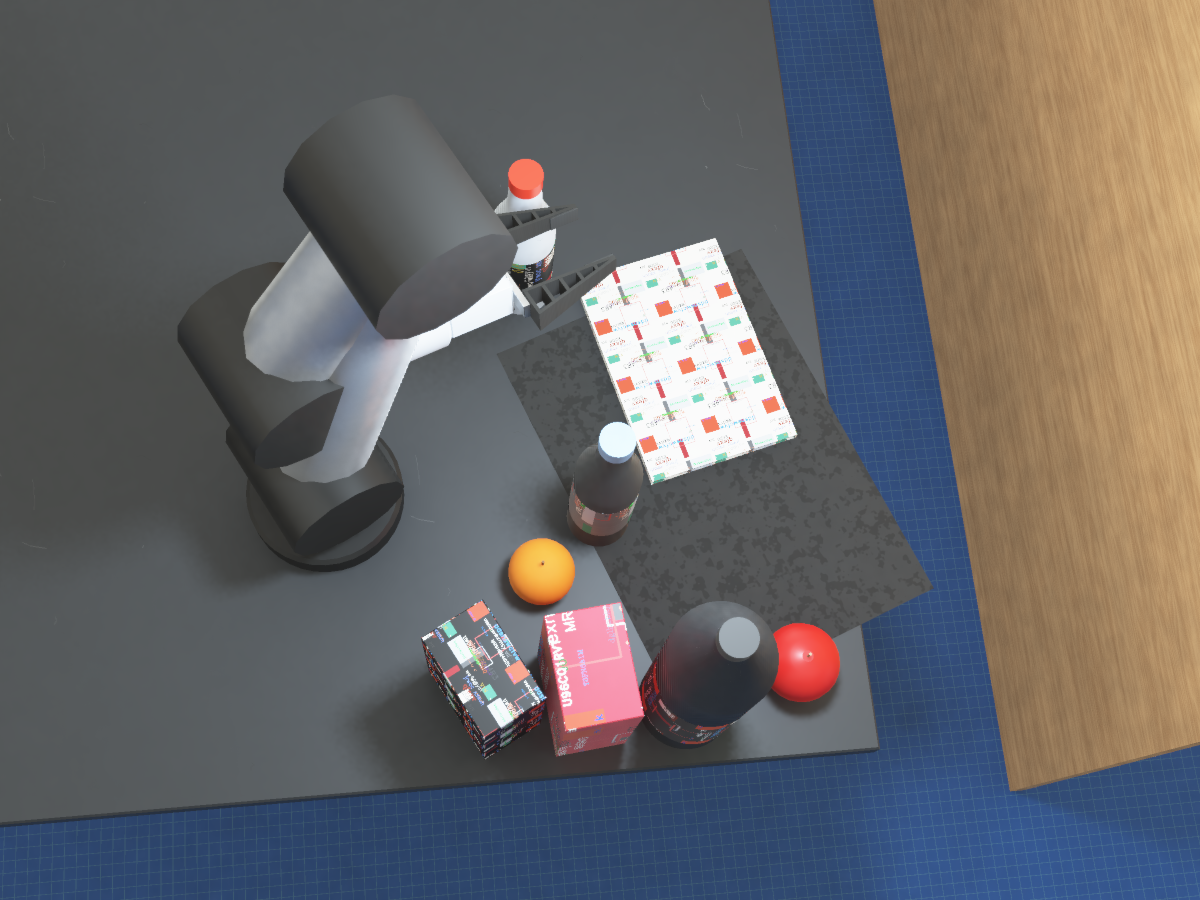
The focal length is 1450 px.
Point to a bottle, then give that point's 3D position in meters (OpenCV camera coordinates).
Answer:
(708, 674), at (0.081, 0.168, 1.084)

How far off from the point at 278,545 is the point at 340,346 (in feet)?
1.162

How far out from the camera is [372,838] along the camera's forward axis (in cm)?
193.5

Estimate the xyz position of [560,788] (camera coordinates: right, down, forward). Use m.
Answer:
(-0.054, 0.460, 1.973)

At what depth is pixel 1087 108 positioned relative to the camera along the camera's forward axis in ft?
5.375

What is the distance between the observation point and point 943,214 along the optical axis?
2.134m

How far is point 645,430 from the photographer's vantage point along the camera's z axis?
1413mm

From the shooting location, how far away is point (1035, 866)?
1986 mm

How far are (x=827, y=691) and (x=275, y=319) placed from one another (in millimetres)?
607

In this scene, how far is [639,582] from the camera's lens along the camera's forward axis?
1376mm

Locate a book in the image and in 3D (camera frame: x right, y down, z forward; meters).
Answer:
(686, 361), at (0.086, -0.088, 1.439)

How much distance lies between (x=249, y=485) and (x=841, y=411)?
1081 millimetres

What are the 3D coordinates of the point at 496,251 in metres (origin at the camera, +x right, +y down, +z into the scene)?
(-0.068, -0.130, 0.951)

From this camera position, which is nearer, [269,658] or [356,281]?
[356,281]

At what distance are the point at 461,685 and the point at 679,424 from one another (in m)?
0.376

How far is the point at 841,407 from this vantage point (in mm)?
2176

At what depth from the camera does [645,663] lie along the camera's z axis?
1353 millimetres

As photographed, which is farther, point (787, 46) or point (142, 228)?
point (787, 46)

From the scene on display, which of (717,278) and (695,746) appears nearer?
(695,746)
